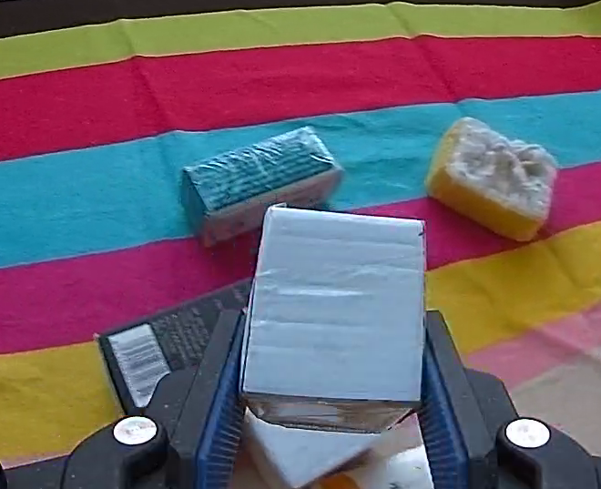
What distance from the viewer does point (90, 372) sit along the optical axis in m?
0.22

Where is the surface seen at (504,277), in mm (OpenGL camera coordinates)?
(102, -18, -271)

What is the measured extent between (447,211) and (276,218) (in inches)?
7.63

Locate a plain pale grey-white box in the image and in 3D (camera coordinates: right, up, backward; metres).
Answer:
(334,304), at (0.006, -0.012, -0.107)

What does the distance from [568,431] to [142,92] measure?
28.4cm

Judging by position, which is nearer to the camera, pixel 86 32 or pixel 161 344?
pixel 161 344

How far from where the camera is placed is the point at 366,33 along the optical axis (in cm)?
36.4

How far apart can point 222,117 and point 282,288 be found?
8.25 inches

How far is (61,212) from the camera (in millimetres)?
252

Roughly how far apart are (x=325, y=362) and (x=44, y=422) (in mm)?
154

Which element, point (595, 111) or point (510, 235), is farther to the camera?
point (595, 111)

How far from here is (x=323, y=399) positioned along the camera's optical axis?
101 mm

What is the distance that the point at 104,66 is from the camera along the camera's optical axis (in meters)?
0.31

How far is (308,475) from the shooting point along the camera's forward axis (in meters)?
0.17

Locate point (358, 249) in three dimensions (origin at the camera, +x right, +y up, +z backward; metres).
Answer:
(0.011, -0.001, -0.111)

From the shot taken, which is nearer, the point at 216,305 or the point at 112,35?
the point at 216,305

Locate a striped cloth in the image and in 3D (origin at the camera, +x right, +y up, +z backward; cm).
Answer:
[154, 23], at (-9.6, 14.1, -33.4)

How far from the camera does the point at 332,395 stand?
101mm

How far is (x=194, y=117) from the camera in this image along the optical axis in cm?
29.6
